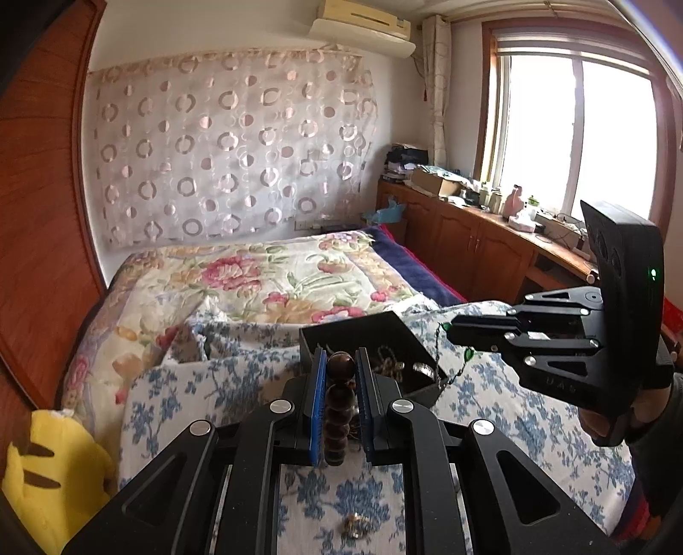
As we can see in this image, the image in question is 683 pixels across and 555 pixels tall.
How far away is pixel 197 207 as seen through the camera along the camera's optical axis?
1.70m

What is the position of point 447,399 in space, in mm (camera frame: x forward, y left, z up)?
(290, -133, -137)

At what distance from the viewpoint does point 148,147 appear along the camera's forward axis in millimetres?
1284

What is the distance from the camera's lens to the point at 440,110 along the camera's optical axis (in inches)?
66.15

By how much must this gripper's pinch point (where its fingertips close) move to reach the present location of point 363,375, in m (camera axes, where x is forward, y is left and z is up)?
(-0.031, -0.009, 0.001)

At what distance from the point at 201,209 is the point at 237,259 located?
91.5cm

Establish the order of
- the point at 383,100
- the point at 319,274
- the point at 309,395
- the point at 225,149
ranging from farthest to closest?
the point at 383,100 → the point at 225,149 → the point at 319,274 → the point at 309,395

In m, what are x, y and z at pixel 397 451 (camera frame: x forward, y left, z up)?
(0.063, -0.016, -0.046)

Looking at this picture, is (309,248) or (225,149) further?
(225,149)

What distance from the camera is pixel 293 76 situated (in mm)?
1455

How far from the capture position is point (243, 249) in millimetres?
1270

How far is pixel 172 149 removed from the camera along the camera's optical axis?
4.555 feet

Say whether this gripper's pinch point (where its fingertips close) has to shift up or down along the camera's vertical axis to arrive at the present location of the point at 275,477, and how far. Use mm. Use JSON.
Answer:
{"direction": "down", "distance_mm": 17}

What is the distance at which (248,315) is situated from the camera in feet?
2.66

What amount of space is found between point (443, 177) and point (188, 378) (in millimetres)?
1811

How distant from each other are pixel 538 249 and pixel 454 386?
1.18m

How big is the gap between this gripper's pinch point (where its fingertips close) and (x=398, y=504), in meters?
0.18

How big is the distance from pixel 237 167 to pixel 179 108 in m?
0.68

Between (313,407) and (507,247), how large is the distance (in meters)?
1.50

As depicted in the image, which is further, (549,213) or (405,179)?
(405,179)

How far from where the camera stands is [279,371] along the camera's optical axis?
0.31 meters

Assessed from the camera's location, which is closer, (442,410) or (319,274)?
(442,410)

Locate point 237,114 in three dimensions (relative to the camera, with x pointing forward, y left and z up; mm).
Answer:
(1471, 744, 1269)

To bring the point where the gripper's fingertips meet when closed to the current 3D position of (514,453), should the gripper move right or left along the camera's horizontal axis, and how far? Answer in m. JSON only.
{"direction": "right", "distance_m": 0.048}

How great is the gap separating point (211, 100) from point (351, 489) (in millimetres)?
2120

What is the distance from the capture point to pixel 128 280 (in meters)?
0.87

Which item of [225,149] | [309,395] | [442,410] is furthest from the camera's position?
[225,149]
